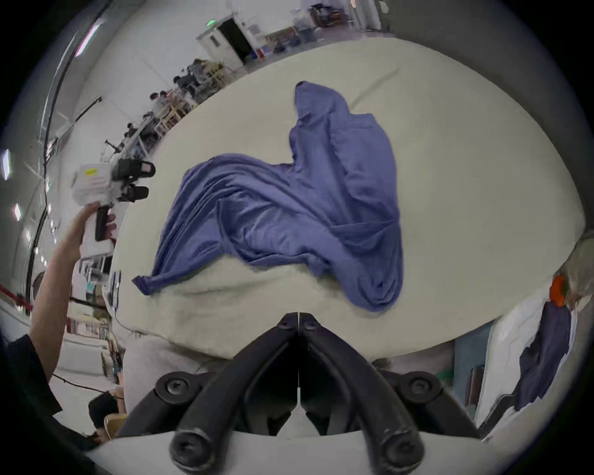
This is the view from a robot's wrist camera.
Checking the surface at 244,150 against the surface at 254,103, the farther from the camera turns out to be the surface at 254,103.
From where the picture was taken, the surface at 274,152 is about 34 cm away.
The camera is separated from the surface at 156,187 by 58 cm.
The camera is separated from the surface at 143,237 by 47 cm.
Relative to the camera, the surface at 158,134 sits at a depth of 383 cm.
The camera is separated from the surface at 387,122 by 26 cm.
